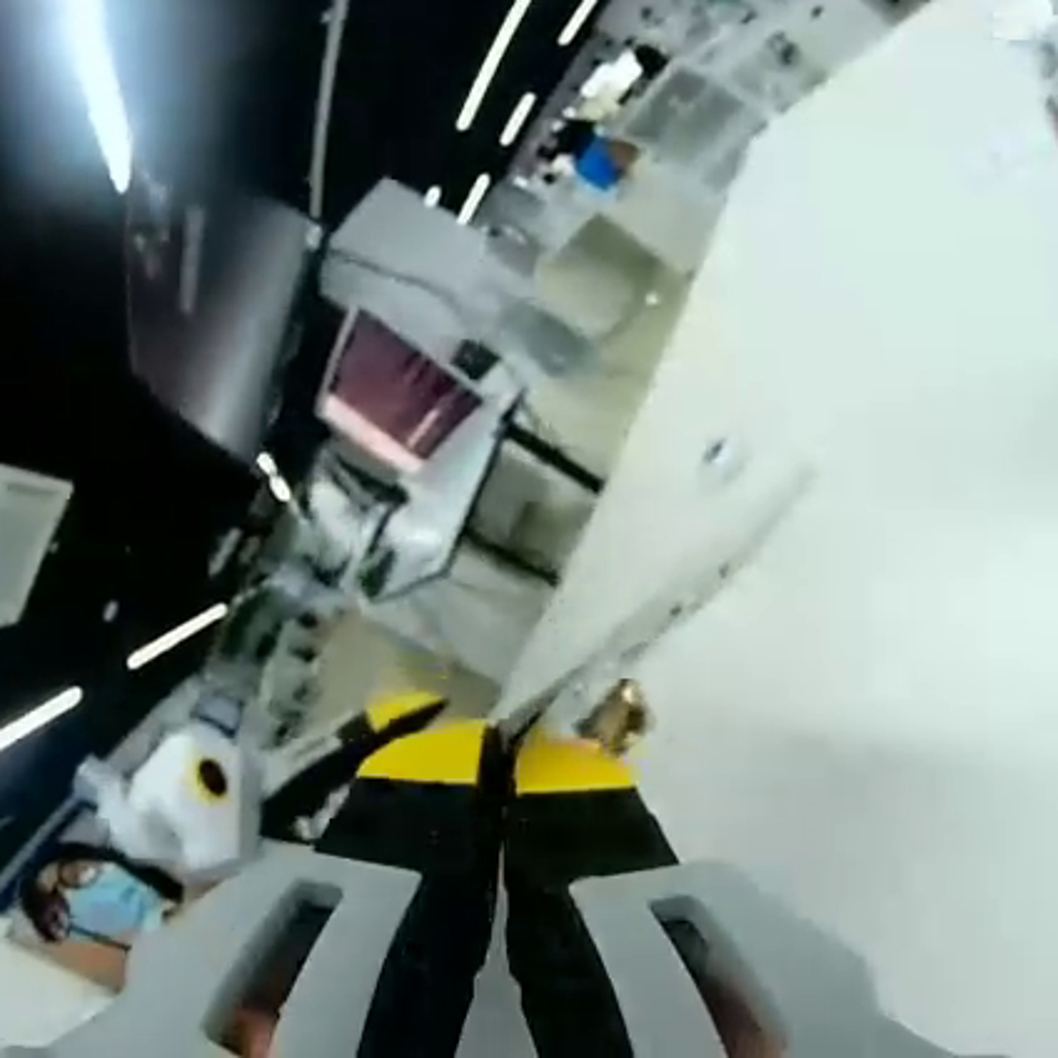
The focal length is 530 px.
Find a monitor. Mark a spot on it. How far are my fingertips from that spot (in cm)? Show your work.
Where the fingertips would meet: pixel (546, 700), depth ~ 12.8 cm
Monitor: pixel (388, 397), depth ~ 78.2 cm
Forward = object depth - fingertip depth = 78.2 - 12.8 = 65.4 cm
Right of the fingertips ~ -18.5 cm
Down from the fingertips ~ -18.7 cm
Total distance = sqrt(forward**2 + right**2 + down**2) = sqrt(65.4**2 + (-18.5)**2 + (-18.7)**2) = 70.5 cm
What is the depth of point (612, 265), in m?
3.295
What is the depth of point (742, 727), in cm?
24.9
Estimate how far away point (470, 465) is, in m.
0.683
